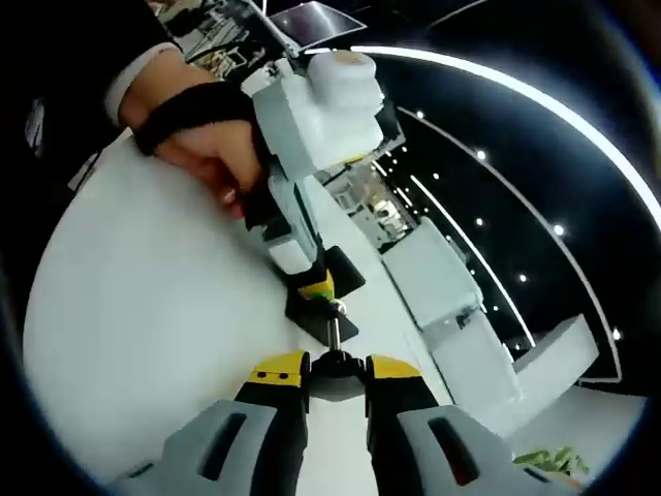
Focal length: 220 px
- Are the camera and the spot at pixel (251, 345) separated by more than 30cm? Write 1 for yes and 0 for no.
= 0
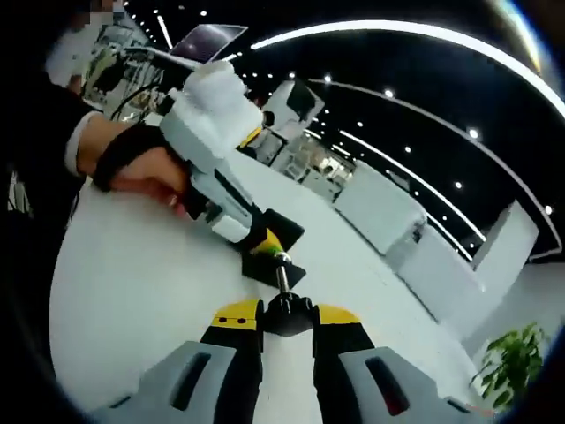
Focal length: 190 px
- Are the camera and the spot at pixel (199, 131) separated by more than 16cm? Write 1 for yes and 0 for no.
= 0
